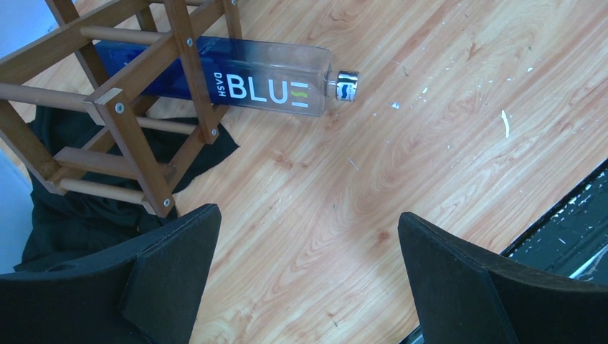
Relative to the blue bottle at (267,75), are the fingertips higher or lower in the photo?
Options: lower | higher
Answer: lower
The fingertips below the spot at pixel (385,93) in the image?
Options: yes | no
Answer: yes
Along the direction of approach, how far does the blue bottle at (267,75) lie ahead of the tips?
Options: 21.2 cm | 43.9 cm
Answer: 21.2 cm
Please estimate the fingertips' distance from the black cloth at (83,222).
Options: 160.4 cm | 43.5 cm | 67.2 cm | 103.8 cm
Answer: 43.5 cm
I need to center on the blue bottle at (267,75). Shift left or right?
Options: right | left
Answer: left
